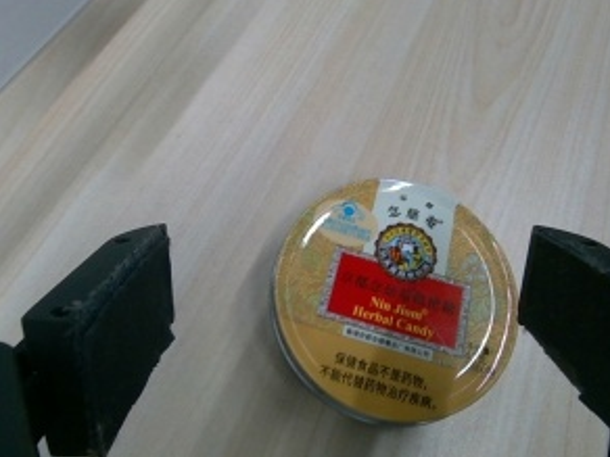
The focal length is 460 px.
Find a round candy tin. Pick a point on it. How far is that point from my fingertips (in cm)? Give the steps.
Where the fingertips would meet: at (345, 251), depth ≈ 11.4 cm
Round candy tin: at (393, 289), depth ≈ 12.6 cm
Ahead = object depth − fingertip depth = 12.6 − 11.4 = 1.2 cm
Right of the fingertips ≈ 1.4 cm
Down from the fingertips ≈ 1.1 cm
Straight-line distance = √(ahead² + right² + down²) = √(1.2² + 1.4² + 1.1²) = 2.1 cm
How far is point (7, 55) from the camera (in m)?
0.175
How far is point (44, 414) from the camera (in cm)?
6.4
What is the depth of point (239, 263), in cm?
15.0
